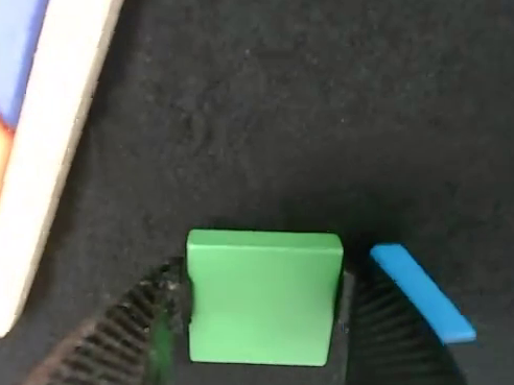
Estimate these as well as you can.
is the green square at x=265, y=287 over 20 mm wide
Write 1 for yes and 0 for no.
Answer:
1
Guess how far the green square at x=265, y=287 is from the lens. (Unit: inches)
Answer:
5
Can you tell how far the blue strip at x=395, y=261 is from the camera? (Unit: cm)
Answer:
12
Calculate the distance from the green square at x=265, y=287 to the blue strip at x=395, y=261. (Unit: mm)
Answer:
33
